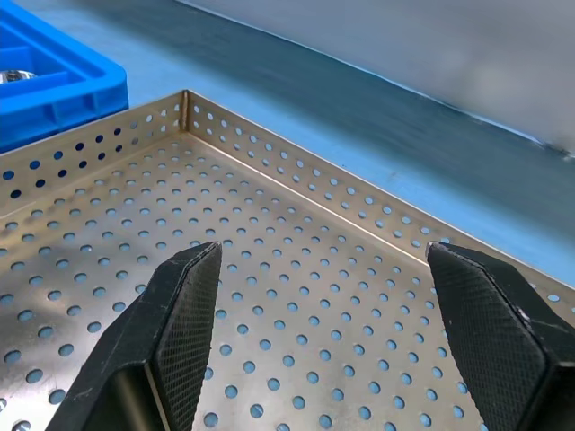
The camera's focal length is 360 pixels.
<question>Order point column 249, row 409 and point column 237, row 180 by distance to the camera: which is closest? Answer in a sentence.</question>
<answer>Comparing how far point column 249, row 409 and point column 237, row 180 are from the camera, the nearer is point column 249, row 409.</answer>
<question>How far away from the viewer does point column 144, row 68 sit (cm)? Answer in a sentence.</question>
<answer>The distance between the lens and point column 144, row 68 is 38.9 cm.</answer>
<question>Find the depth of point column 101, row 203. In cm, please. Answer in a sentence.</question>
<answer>The distance from the camera to point column 101, row 203 is 23.6 cm.</answer>
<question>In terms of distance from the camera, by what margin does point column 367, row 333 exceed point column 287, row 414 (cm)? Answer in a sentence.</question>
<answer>From the camera, point column 367, row 333 is more distant than point column 287, row 414 by 4.5 cm.</answer>
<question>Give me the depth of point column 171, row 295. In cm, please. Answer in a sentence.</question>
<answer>In camera coordinates, point column 171, row 295 has a depth of 7.0 cm.</answer>
